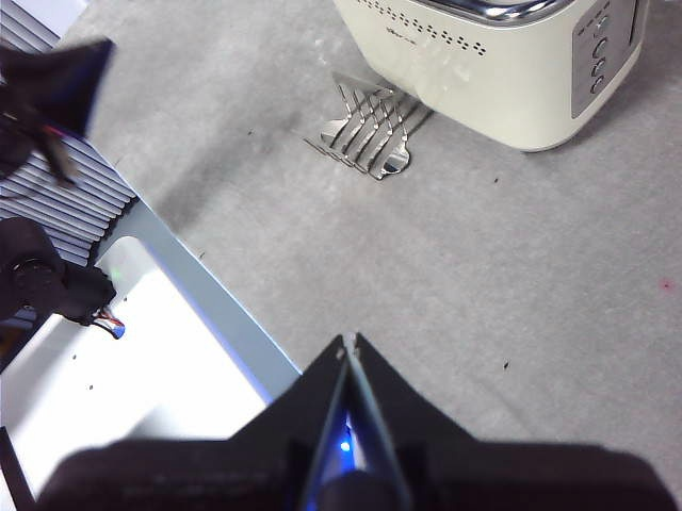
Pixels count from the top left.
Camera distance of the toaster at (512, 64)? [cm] In this image, the depth of the toaster at (512, 64) is roughly 31.4 cm.
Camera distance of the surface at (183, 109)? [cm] In this image, the depth of the surface at (183, 109) is roughly 63.5 cm.
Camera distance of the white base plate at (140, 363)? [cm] In this image, the depth of the white base plate at (140, 363) is roughly 53.6 cm.
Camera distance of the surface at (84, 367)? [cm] In this image, the depth of the surface at (84, 367) is roughly 56.7 cm.
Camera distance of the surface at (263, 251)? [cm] In this image, the depth of the surface at (263, 251) is roughly 51.7 cm.
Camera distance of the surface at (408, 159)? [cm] In this image, the depth of the surface at (408, 159) is roughly 47.9 cm.
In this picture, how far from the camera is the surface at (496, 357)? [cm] From where the picture was taken, the surface at (496, 357) is about 39.3 cm away.
